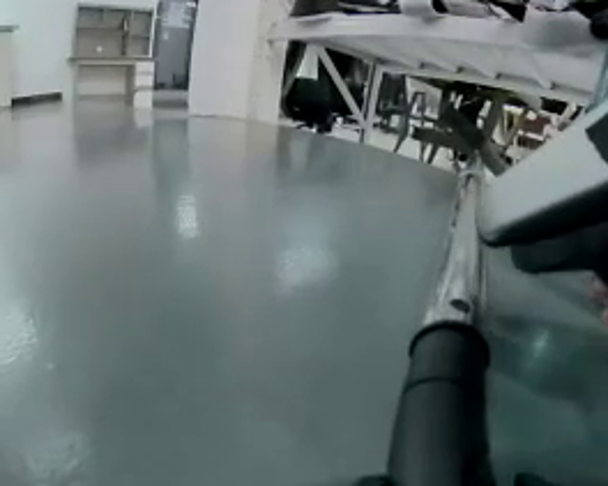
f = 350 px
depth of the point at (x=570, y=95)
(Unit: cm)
90.7
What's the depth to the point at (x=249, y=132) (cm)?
90.5
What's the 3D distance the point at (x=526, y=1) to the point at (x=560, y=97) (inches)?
20.3
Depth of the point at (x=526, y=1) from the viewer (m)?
0.598
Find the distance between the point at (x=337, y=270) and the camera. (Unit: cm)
24.7
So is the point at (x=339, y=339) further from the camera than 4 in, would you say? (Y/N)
Y
